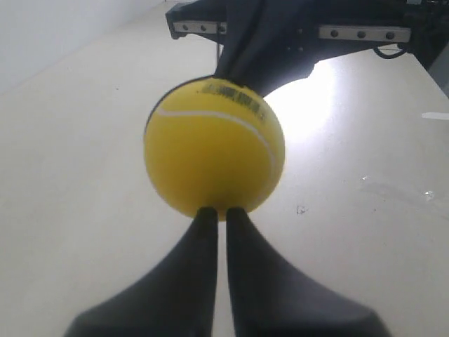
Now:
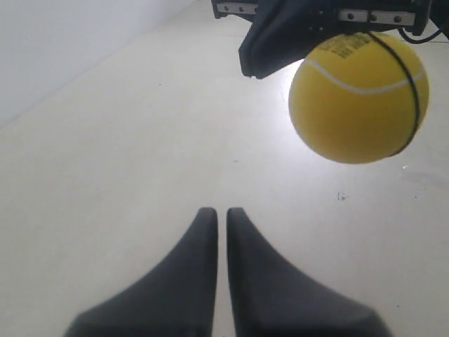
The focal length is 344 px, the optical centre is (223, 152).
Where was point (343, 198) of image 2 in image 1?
[302, 211]
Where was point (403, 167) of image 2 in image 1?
[363, 178]
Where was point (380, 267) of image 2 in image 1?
[338, 287]
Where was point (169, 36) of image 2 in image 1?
[131, 39]
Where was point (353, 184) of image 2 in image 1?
[313, 196]
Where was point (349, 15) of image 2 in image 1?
moved
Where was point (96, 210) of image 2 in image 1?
[35, 231]
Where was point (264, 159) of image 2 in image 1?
hidden
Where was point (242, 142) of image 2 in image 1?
hidden
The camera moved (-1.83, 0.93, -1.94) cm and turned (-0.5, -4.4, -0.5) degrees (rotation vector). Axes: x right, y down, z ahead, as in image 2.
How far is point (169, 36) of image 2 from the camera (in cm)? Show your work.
Same point in image 1: (131, 39)
Lens distortion: small
Without the rotation = (131, 39) rotated by (0.5, 4.4, 0.5) degrees = (160, 37)
Parallax in x = 160 − 169 = -9 px, too small to triangulate
Depth by eye ≈ 81.5 cm
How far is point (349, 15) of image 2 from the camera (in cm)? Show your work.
Same point in image 1: it moved, so can't triangulate
Depth by eye ≈ 19.0 cm
